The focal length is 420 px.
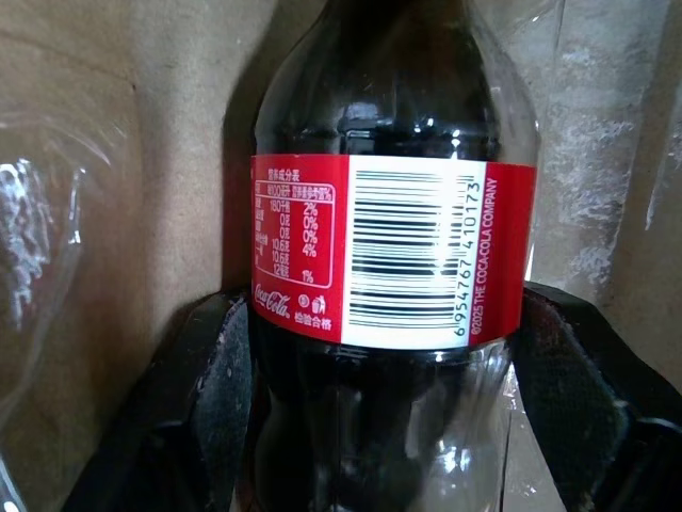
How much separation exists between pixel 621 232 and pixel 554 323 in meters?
0.063

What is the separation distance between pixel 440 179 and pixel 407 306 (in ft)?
0.067

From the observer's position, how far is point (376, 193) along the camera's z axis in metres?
0.065

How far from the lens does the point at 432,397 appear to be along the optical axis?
7.3 cm

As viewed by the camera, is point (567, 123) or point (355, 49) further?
point (567, 123)

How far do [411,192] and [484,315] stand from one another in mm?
25

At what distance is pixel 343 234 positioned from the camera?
0.066 metres

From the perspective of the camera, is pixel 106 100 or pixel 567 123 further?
pixel 567 123

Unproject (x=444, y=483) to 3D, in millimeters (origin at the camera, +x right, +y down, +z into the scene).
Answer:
(21, 44, 81)

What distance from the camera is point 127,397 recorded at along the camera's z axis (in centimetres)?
6.1

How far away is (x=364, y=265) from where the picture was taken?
6.6 cm

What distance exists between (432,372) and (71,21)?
0.079 meters

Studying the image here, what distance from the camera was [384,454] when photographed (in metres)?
0.076

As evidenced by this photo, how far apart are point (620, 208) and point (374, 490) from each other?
0.102 m

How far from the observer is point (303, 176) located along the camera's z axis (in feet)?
0.222

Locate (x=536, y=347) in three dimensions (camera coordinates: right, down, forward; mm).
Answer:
(38, 17, 79)

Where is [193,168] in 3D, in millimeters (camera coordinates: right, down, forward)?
(-29, -18, 87)

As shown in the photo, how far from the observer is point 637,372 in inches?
2.49

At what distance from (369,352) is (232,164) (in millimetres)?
53

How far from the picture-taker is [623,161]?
117 millimetres
